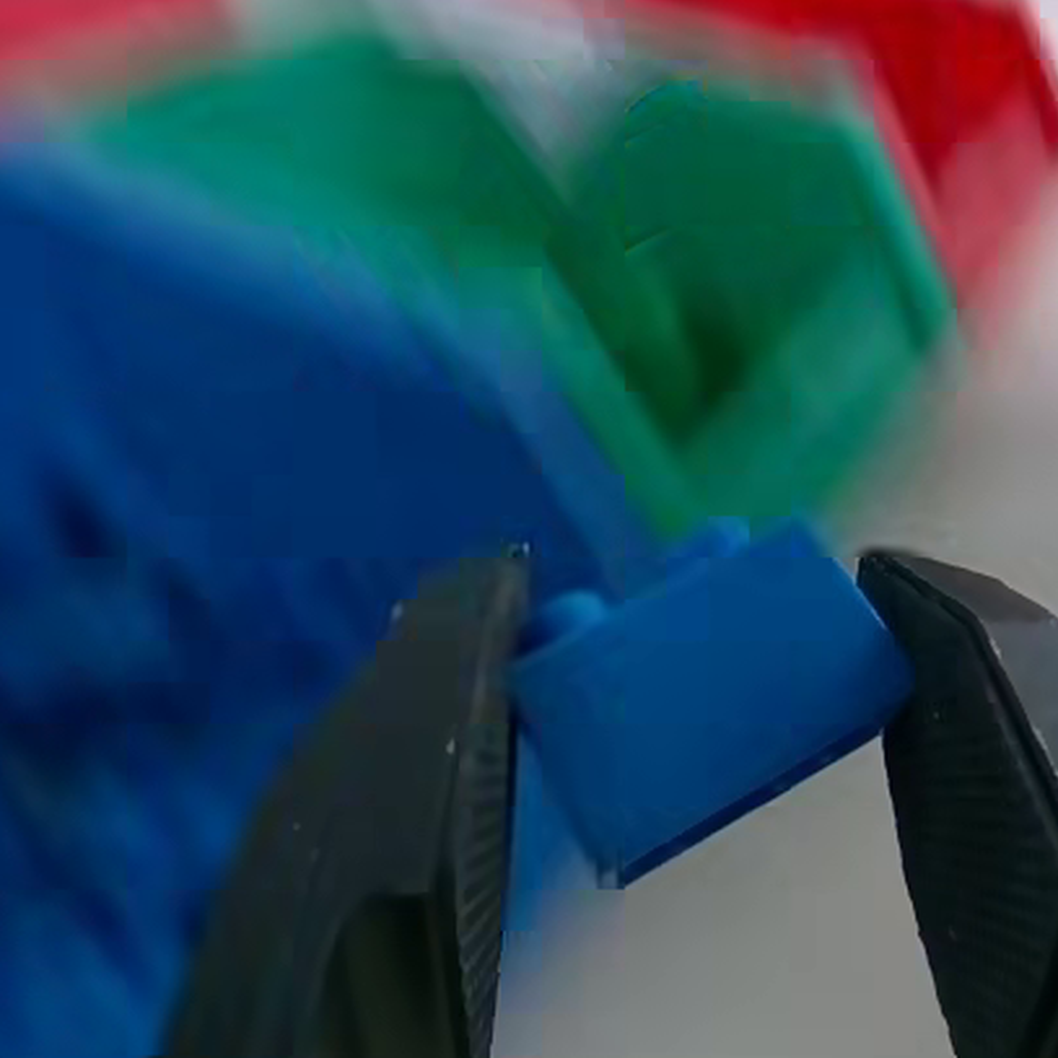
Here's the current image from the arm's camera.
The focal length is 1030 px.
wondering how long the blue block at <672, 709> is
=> Somewhere around 3.1 cm.
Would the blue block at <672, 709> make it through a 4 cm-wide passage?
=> Yep
